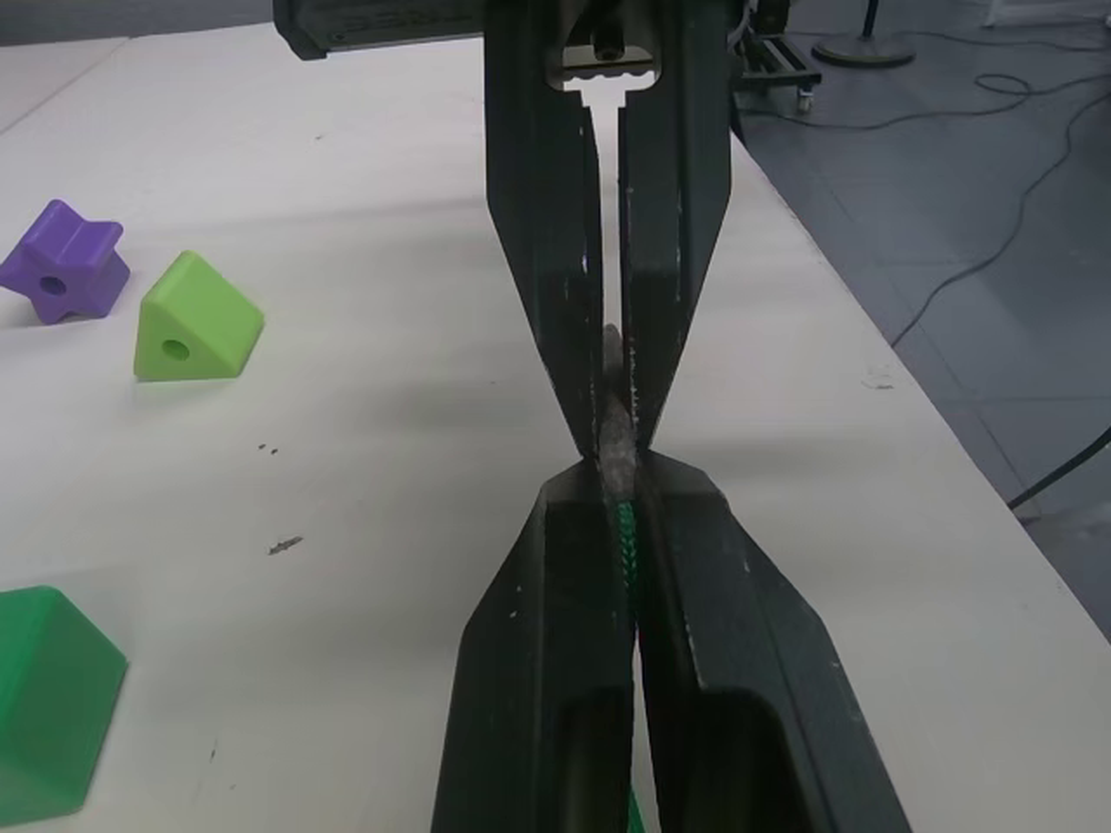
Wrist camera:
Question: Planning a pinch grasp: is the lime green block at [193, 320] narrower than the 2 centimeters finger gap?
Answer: No

